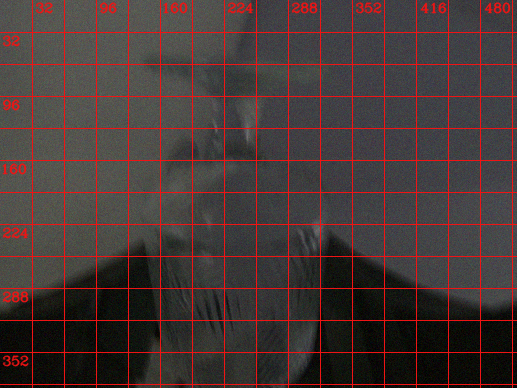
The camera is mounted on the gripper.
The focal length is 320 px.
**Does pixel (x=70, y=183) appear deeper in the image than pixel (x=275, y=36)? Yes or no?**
no

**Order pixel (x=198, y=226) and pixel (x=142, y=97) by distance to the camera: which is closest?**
pixel (x=198, y=226)

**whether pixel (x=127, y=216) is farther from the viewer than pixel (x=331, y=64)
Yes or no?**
no

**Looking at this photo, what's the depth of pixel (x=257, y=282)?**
9.5 centimetres

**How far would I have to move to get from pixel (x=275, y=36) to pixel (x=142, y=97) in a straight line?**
50.1 centimetres

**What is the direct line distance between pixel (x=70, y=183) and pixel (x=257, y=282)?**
28.8 centimetres

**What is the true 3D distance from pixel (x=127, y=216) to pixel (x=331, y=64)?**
59.8 centimetres

